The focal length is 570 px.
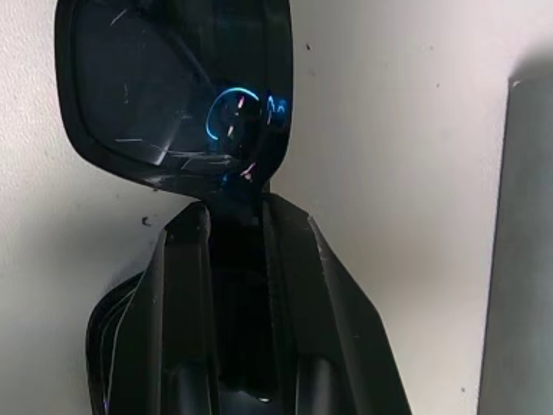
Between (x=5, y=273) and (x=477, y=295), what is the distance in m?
0.131

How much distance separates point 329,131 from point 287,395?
80 millimetres

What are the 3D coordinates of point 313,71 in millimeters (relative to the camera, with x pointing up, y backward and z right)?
(36, -149, 9)

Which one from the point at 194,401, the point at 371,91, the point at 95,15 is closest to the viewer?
the point at 194,401

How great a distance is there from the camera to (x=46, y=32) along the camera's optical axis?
0.126 meters

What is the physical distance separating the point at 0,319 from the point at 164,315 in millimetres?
56

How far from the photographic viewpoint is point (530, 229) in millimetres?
170

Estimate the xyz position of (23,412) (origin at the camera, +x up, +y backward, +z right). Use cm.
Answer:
(-4.9, -12.8, -6.0)

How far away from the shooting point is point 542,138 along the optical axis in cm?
16.8

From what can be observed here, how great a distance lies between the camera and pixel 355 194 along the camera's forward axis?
0.156 metres

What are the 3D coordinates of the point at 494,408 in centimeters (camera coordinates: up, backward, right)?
(-5.9, -17.8, 6.3)

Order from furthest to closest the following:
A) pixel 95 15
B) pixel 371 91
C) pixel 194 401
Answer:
pixel 371 91 → pixel 95 15 → pixel 194 401

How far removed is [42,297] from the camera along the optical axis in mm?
128

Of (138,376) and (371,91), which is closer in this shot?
(138,376)

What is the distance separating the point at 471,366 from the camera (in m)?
0.176

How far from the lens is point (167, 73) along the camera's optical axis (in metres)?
0.123

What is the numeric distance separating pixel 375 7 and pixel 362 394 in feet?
0.358

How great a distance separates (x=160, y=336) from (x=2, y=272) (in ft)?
0.190

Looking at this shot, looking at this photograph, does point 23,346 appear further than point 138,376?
Yes

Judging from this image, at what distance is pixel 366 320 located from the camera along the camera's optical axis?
0.098 meters

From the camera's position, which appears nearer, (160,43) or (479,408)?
(160,43)

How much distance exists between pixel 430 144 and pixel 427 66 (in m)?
0.022

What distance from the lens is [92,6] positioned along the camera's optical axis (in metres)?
0.122
